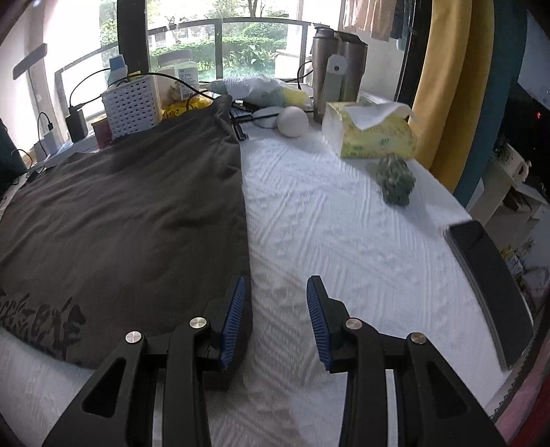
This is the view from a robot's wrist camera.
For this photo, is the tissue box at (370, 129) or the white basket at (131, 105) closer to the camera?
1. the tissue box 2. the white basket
1
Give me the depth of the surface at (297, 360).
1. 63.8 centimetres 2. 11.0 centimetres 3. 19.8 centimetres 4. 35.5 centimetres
2
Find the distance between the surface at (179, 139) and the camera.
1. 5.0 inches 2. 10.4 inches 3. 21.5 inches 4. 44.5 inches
2
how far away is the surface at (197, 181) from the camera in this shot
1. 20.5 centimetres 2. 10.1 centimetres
1
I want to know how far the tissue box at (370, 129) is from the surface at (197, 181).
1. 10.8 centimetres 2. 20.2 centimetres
2
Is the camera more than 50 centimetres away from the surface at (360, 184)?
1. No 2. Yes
1
